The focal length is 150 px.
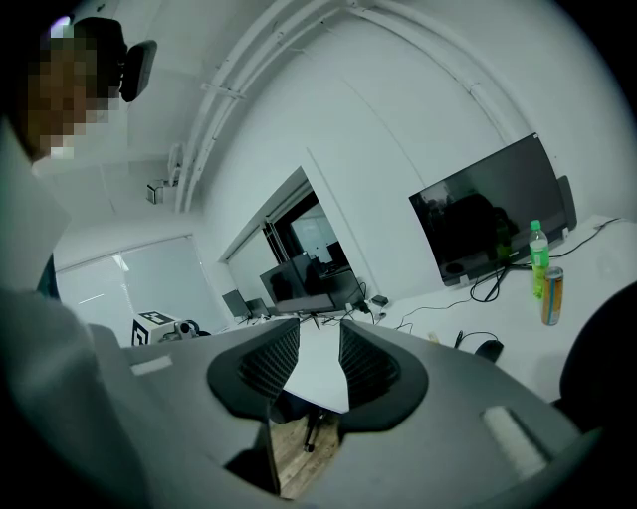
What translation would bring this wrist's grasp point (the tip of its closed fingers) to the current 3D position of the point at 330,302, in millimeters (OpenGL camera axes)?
(79, -241, -715)

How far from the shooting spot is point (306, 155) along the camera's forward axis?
3.090 ft

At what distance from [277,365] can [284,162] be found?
1.267 meters

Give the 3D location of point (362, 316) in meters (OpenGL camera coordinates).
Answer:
(0.246, -0.364, -0.772)

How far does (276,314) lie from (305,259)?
130.2cm

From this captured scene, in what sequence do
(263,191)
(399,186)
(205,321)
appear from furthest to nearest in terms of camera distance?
(205,321)
(263,191)
(399,186)

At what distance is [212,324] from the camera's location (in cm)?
192.5

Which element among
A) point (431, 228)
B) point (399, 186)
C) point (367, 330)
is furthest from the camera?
point (399, 186)

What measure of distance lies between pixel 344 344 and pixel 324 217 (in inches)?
45.84

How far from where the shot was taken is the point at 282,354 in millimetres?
88

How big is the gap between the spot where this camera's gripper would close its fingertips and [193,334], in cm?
27.2

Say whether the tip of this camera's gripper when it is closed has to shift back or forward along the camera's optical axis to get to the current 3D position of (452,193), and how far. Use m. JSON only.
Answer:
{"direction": "forward", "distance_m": 0.302}

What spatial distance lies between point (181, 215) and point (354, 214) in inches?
113.99

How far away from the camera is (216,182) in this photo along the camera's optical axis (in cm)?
181.3

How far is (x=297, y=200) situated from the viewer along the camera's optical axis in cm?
130.2

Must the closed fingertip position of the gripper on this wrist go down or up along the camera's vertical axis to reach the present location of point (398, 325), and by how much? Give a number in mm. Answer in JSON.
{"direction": "down", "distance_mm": 266}

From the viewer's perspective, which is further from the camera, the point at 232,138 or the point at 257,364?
the point at 232,138

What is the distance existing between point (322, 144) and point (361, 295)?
0.987 meters

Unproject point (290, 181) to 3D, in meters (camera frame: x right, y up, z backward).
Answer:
(-0.219, 0.543, -1.107)

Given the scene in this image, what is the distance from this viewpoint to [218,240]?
205.9 cm

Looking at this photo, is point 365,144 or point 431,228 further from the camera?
point 365,144

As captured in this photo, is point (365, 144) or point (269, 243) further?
point (269, 243)

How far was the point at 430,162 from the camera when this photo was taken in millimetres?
578

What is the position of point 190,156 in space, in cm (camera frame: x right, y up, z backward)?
(-150.3, 111.2, -127.9)

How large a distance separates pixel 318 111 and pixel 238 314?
2.413 metres

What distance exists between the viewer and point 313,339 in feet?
2.558

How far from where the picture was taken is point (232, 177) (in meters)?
1.529
